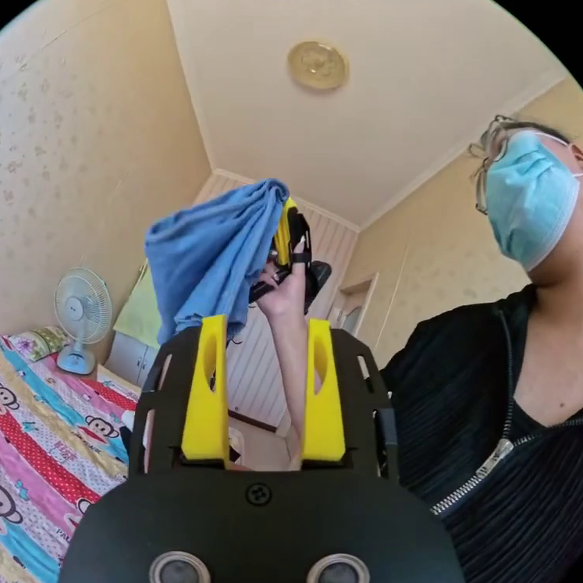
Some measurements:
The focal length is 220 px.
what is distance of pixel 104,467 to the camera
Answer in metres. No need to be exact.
0.49 metres
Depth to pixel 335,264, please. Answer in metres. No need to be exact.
2.73 metres
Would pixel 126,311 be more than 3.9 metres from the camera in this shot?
No
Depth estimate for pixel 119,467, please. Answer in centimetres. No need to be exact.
54 centimetres
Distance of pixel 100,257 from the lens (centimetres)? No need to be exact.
134 centimetres
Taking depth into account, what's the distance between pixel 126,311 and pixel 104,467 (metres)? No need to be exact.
1.69 metres
